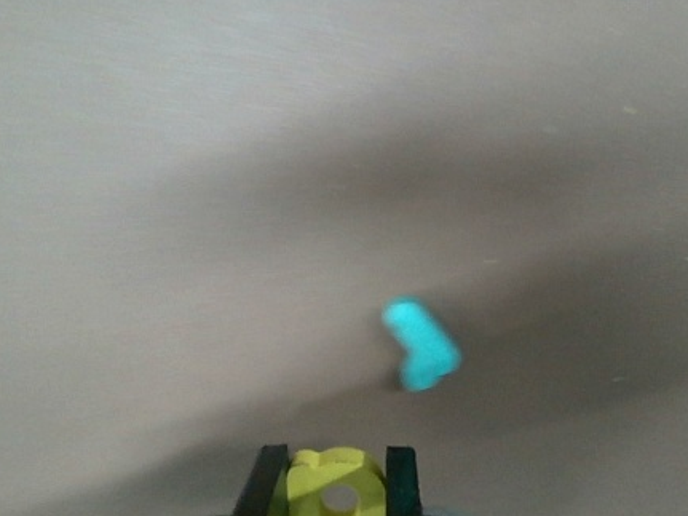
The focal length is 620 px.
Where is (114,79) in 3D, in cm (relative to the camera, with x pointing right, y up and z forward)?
(-6.1, 4.8, 16.6)

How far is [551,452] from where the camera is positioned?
189 millimetres

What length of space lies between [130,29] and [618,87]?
13.1 centimetres

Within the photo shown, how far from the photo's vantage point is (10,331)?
0.183m

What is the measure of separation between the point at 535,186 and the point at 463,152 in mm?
23

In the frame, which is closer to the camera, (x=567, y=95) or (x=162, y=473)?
(x=567, y=95)

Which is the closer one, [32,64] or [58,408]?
[32,64]

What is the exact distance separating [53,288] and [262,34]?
0.093 metres

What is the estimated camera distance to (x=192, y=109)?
0.167m

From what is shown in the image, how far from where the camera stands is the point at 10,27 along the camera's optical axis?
16.4 centimetres

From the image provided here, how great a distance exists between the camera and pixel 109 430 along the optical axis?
0.623ft

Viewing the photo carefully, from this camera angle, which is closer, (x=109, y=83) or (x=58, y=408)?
(x=109, y=83)

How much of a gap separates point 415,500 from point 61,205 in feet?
0.401

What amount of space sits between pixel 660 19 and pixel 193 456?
0.182 metres

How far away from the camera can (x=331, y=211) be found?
0.173 meters

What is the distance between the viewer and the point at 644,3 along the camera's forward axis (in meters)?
0.158

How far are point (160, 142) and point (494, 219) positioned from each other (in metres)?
0.094

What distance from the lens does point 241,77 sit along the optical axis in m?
0.165

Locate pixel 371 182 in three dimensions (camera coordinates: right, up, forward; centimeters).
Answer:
(0.8, 2.1, 17.1)

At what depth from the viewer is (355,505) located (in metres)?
0.157

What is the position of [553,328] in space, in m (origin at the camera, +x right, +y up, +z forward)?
(0.062, -0.021, 0.180)
